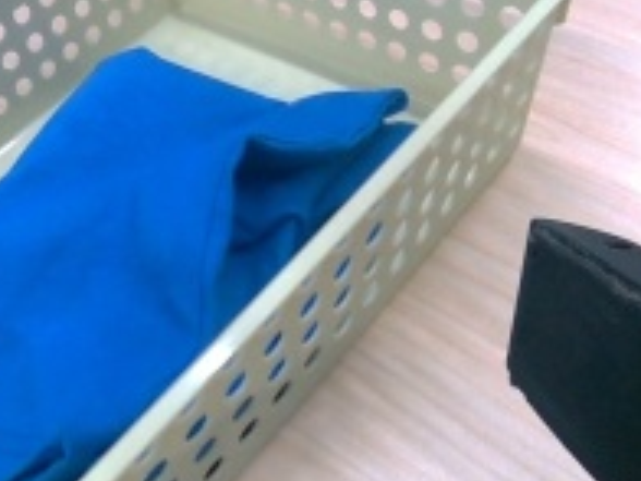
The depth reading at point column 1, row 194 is 10.5 in.
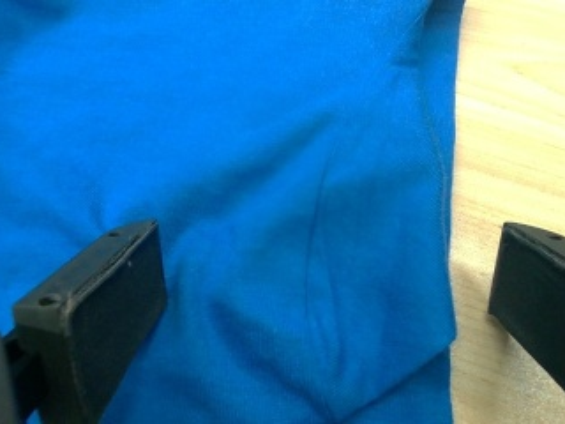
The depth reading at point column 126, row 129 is 4.4 in.
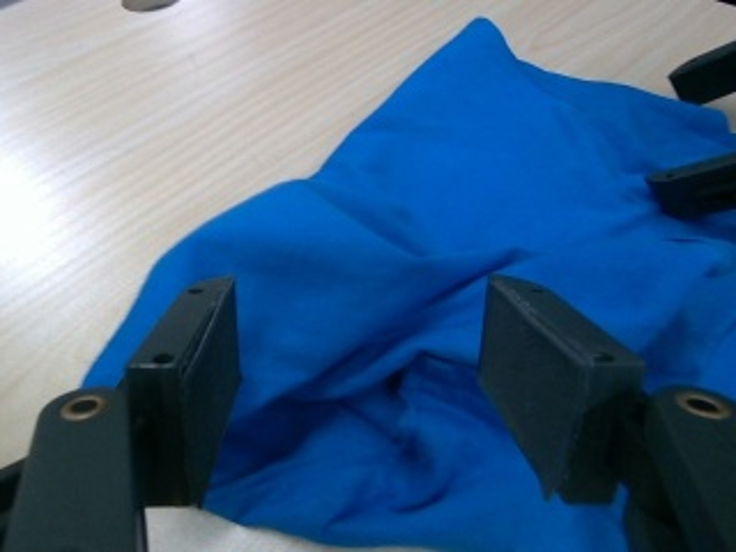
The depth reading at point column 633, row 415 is 2.9 in.
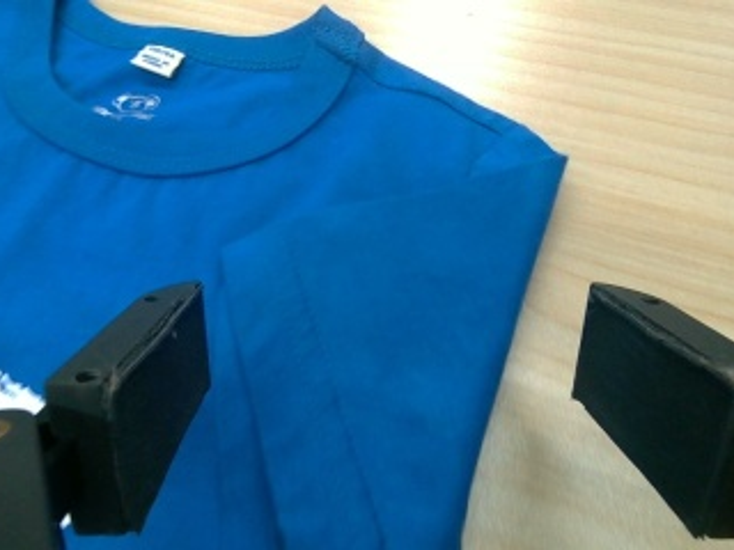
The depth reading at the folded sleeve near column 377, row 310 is 4.8 in.
